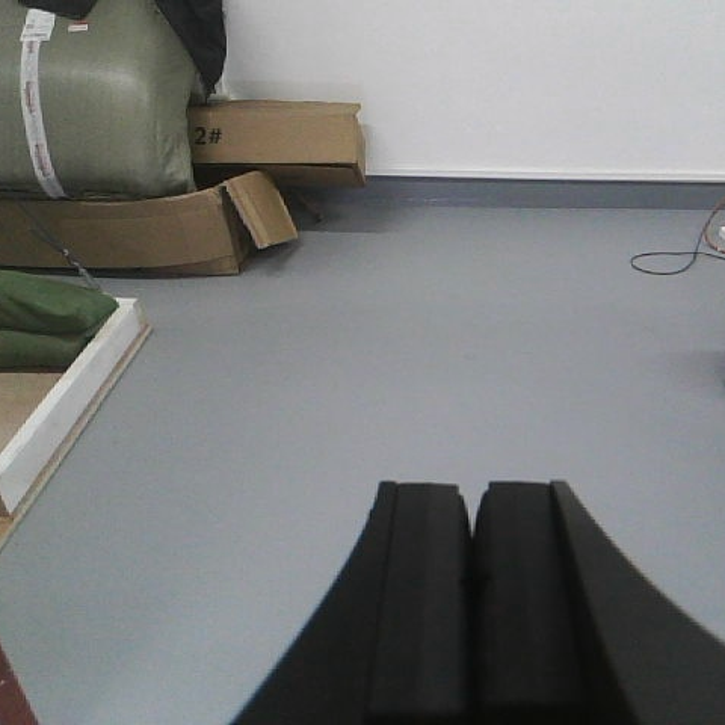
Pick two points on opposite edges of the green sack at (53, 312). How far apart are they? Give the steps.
Real span ≈ 19.6 cm
Edge pixels: (53, 280), (53, 366)
Span in the image = 366 - 280 = 86 px
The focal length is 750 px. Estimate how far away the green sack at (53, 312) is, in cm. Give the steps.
Distance from the camera = focal length * real span / span in the image = 750 * 19.6 / 86 = 170.9 cm
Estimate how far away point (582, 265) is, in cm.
227.8
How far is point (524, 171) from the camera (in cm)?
259.9
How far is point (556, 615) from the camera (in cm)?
10.0
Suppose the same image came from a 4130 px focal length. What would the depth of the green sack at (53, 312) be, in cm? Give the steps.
Distance from the camera = focal length * real span / span in the image = 4130 * 19.6 / 86 = 941.3 cm
